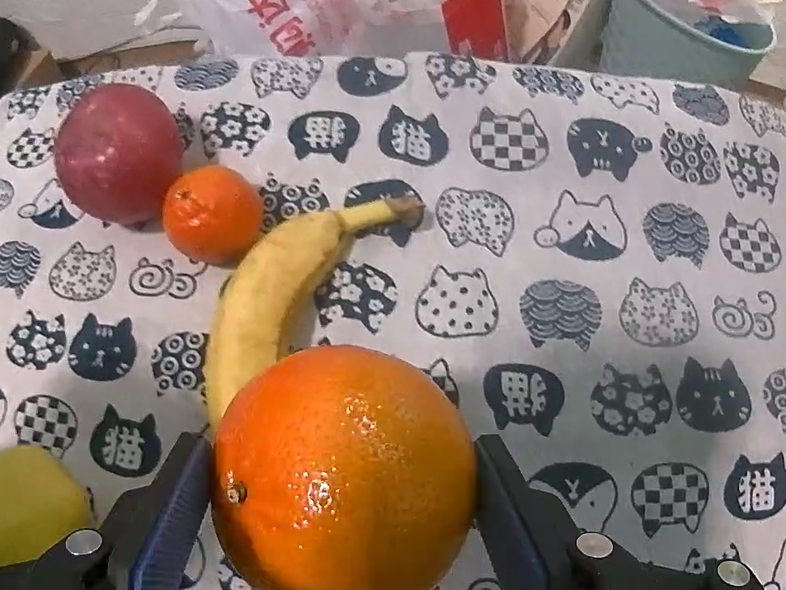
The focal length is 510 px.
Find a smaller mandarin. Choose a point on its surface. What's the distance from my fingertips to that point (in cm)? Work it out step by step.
Where the fingertips would meet: pixel (343, 458), depth: about 12.9 cm
Smaller mandarin: pixel (211, 205), depth: about 22.0 cm
Forward = object depth - fingertip depth = 22.0 - 12.9 = 9.1 cm
Right of the fingertips: about -5.8 cm
Down from the fingertips: about -8.7 cm
Total distance = sqrt(forward^2 + right^2 + down^2) = sqrt(9.1^2 + (-5.8)^2 + (-8.7)^2) = 13.9 cm
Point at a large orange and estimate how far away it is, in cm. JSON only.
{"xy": [344, 462], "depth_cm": 9.3}
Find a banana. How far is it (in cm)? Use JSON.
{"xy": [294, 257], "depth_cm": 22.4}
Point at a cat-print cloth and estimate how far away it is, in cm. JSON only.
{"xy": [623, 287], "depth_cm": 22.3}
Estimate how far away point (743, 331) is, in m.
0.196
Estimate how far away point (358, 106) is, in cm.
26.6
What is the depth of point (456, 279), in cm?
23.5
